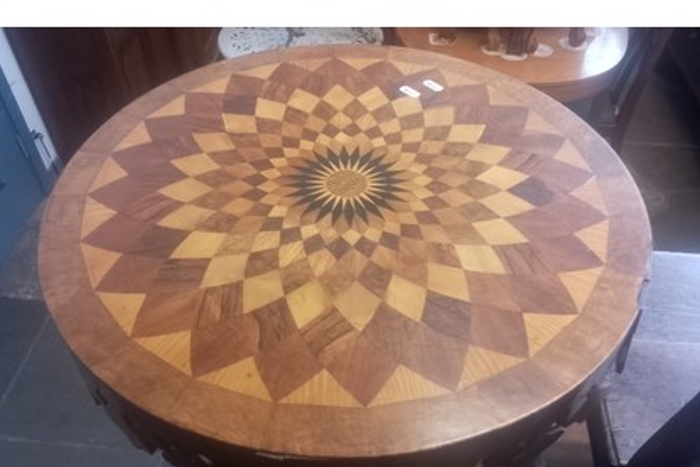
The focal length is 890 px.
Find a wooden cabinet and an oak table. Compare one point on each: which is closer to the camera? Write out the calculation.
Wooden cabinet: at (100, 71), depth ≈ 172.5 cm
Oak table: at (343, 268), depth ≈ 98.5 cm
Compare the depths: 98.5 < 172.5
Answer: oak table
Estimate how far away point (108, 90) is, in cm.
176.1
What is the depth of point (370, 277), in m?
0.978
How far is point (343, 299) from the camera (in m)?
0.958
